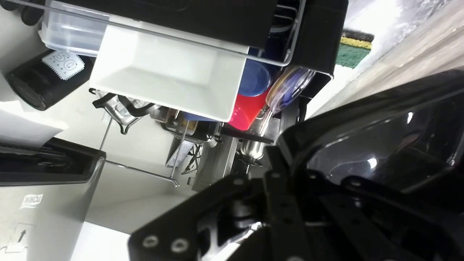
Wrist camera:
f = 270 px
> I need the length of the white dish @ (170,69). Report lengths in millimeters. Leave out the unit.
181
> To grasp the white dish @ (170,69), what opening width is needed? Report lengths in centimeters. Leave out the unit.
8.4
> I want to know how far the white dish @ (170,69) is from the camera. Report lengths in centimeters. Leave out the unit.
34.0
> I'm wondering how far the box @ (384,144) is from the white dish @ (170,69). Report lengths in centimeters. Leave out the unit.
25.9
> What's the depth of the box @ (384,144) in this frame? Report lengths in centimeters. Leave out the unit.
17.6
